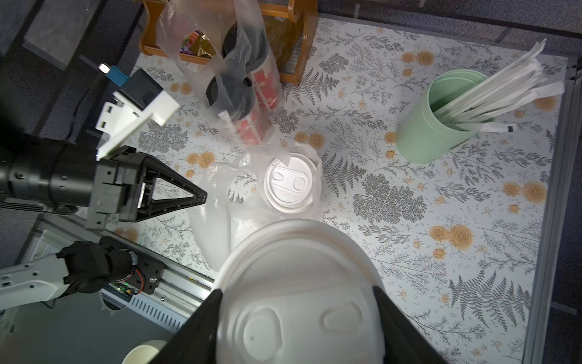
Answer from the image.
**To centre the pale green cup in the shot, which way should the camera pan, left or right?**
Right.

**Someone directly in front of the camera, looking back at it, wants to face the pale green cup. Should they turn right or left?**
Left.

